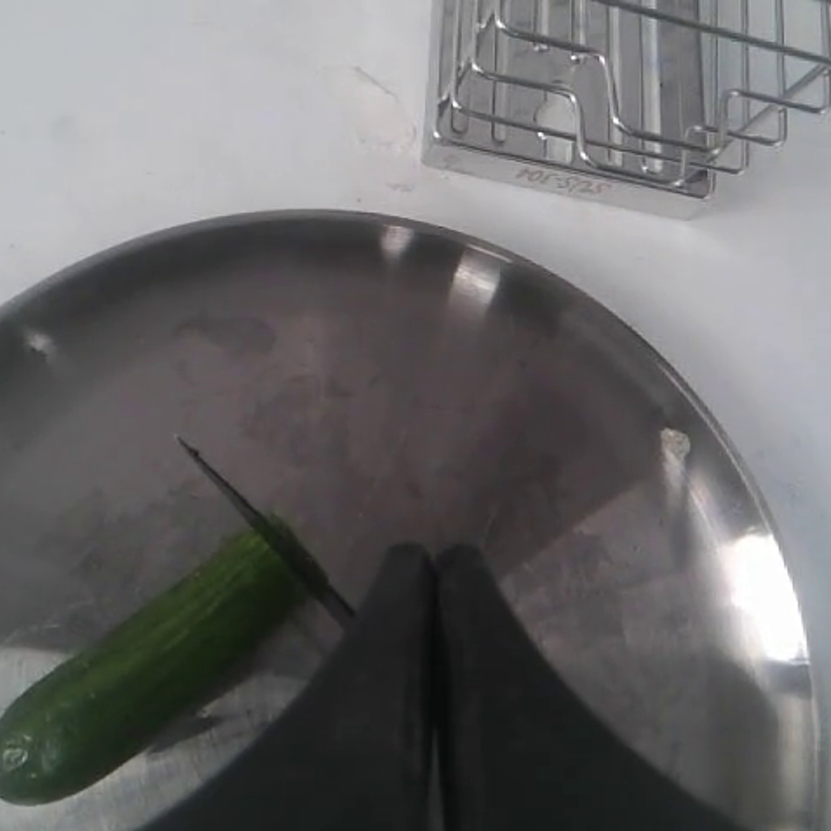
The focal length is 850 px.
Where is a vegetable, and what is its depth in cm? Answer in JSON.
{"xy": [94, 713], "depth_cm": 18.0}
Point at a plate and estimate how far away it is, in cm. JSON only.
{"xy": [387, 378], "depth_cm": 25.1}
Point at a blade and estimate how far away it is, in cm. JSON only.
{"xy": [295, 556], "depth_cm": 22.2}
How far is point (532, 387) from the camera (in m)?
0.263
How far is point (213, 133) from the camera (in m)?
0.274
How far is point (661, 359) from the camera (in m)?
0.270
